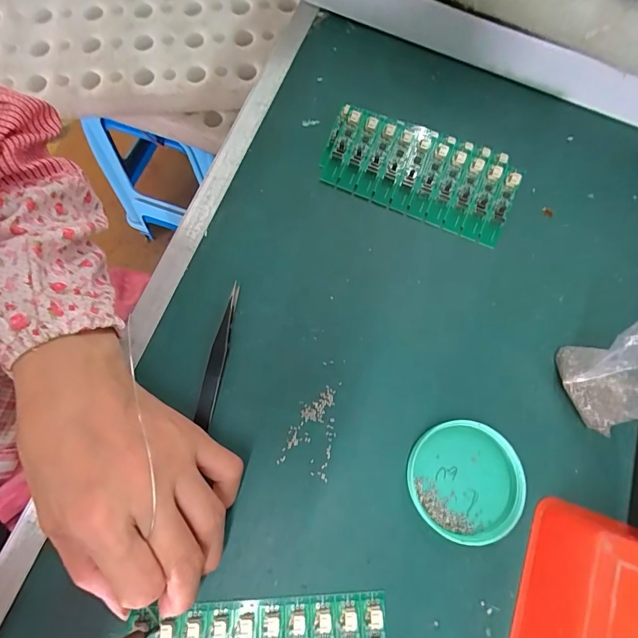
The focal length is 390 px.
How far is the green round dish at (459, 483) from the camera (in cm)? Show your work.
Opposite edges: (466, 419), (466, 546)
Physical span ≈ 7.6 cm
Span in pixels = 546 - 419 = 127 px
Distance from the camera = focal length × physical span / span in pixels = 390 × 7.6 / 127 = 23.3 cm
